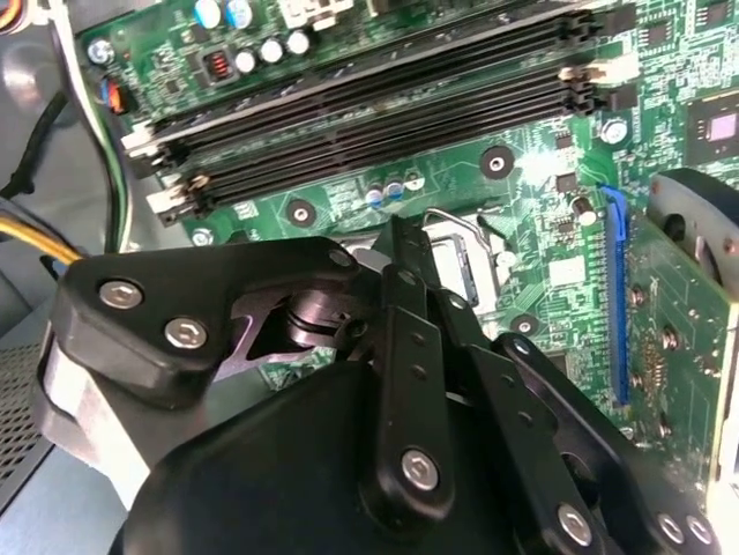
distant one of the point at column 418, row 57, the point at column 401, row 441: point at column 418, row 57
larger camera distance the point at column 464, row 452 or the point at column 89, row 44: point at column 89, row 44
camera-to-point at column 562, row 378 distance (millimetres): 113
distance from camera to the point at column 567, row 81 (millimetres): 139
